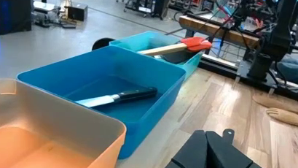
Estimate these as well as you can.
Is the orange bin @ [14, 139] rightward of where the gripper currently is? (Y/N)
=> N
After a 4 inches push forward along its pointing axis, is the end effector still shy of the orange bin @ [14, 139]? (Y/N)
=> Y
